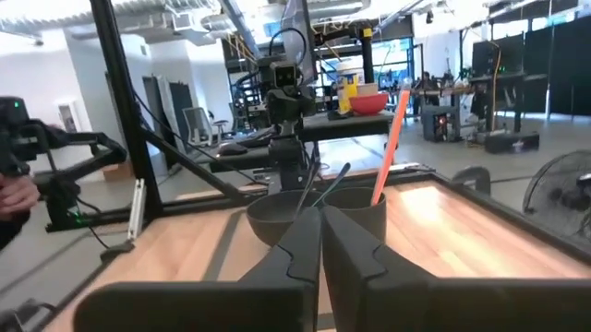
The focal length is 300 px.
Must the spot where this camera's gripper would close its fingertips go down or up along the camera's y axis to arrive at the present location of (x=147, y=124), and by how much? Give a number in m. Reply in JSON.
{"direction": "up", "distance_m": 0.128}

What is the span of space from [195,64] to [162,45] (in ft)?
1.954

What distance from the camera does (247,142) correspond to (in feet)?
4.082

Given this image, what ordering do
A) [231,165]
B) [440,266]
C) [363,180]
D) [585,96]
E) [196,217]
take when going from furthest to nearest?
[585,96] → [231,165] → [363,180] → [196,217] → [440,266]

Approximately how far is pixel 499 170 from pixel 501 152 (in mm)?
774

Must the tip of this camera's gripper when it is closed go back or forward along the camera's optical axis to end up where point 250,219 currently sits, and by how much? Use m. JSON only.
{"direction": "forward", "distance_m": 0.383}

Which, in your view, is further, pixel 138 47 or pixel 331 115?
pixel 138 47

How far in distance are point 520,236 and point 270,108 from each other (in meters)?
0.471

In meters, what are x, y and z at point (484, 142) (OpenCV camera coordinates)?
(2.706, -0.363, 4.188)

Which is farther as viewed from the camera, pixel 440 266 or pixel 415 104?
pixel 415 104

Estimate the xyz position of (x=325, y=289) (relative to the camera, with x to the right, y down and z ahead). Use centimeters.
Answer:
(4.5, 16.5, 40.6)

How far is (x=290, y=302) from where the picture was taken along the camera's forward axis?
0.035 m

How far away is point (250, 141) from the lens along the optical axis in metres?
1.243

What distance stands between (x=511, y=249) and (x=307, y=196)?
0.336m

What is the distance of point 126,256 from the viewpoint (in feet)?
1.895

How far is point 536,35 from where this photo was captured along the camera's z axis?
14.436ft

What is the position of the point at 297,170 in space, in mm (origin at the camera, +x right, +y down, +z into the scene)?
(13, 5, 757)

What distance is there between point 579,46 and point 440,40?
5.867 ft

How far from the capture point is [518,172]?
3119 millimetres

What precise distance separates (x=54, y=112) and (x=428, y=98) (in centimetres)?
582.0

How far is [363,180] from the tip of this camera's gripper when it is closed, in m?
0.721

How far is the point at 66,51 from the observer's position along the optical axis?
162.49 inches

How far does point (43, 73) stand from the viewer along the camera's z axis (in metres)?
4.106

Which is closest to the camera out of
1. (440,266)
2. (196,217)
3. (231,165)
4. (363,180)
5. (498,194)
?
(440,266)

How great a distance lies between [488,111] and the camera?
4327 mm

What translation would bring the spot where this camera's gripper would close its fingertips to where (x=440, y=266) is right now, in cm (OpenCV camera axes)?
(20.0, 12.1, 31.5)

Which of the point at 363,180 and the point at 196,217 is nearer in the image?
the point at 196,217
